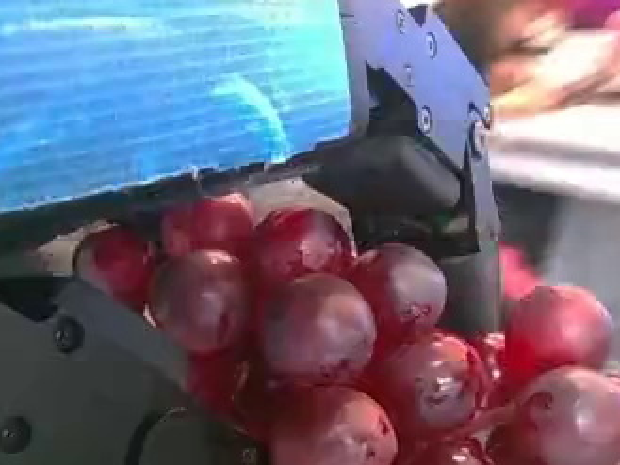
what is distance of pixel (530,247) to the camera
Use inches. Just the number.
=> 68.5
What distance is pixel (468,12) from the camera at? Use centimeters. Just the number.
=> 186.8
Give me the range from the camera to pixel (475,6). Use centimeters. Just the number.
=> 186.1
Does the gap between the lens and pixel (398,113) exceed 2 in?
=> Yes.
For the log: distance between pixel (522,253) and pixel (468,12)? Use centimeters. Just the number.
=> 61.6
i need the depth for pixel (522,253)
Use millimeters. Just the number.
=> 1748
